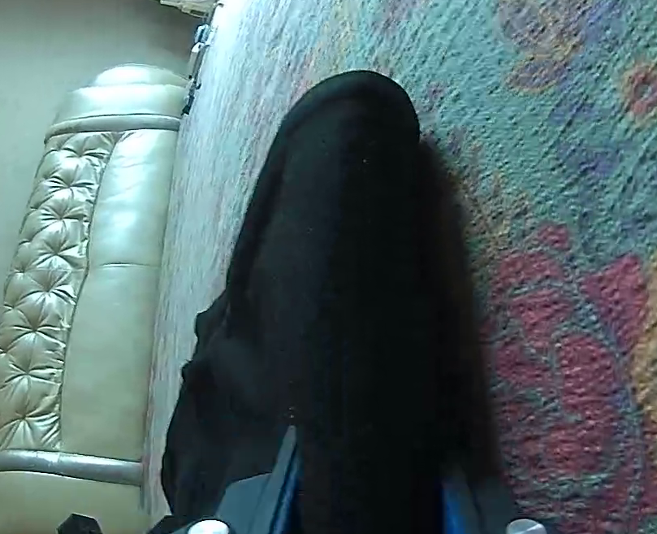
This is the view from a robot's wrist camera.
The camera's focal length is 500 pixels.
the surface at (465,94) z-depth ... 0.5 ft.
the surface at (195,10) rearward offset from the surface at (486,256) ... 7.5 ft.
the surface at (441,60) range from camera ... 0.6 ft.
